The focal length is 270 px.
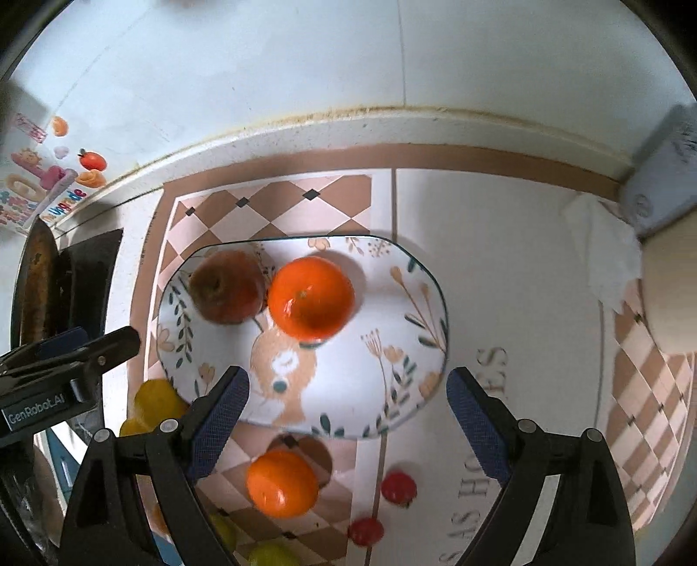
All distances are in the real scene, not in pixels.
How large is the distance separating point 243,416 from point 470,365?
19.3 cm

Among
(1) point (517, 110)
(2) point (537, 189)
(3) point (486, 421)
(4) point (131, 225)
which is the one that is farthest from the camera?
(4) point (131, 225)

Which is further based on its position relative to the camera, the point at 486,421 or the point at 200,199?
the point at 200,199

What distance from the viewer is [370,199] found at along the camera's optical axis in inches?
9.64

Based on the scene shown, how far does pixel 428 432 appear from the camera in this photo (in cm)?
19.5

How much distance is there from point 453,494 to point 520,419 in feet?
0.29

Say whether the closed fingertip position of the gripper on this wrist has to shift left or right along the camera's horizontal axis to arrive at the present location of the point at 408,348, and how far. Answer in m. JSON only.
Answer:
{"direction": "right", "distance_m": 0.046}

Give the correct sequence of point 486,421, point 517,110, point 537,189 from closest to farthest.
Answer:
point 486,421, point 517,110, point 537,189

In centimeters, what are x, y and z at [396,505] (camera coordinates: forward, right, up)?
(16.7, 4.0, -17.1)

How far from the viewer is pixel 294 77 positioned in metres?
0.18

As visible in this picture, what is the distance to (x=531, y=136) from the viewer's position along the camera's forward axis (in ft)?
0.65

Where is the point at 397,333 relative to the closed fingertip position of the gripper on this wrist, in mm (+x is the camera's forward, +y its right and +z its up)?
(79, 38, 7)

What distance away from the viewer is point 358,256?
0.708 feet

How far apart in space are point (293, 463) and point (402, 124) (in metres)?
0.32

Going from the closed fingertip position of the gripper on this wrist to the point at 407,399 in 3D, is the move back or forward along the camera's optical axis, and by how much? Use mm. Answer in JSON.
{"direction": "forward", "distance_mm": 54}

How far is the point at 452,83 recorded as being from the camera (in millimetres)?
170

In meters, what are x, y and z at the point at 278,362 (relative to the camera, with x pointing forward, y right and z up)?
(0.222, -0.059, -0.057)

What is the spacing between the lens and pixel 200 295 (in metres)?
0.19

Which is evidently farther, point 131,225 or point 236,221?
point 131,225

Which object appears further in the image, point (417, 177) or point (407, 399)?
point (417, 177)

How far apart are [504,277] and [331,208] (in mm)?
172

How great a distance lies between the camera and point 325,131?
24.0 centimetres

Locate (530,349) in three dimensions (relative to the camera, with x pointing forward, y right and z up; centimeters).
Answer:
(19.1, 15.9, -4.7)

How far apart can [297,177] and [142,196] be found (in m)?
0.29

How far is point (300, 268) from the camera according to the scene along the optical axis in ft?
0.60

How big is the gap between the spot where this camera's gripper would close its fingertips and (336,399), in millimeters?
89

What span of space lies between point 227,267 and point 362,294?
109 millimetres
